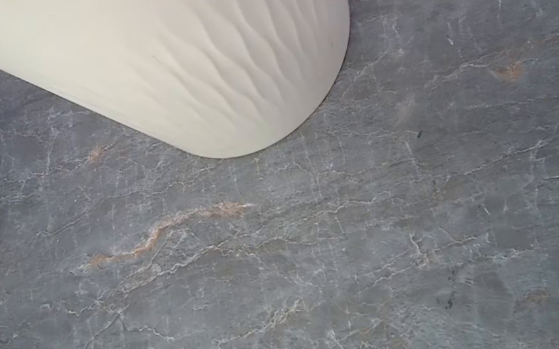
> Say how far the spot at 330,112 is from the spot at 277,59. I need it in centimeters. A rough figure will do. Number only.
10
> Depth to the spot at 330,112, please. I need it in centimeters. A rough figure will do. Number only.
37
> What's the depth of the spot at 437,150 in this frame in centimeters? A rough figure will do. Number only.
33
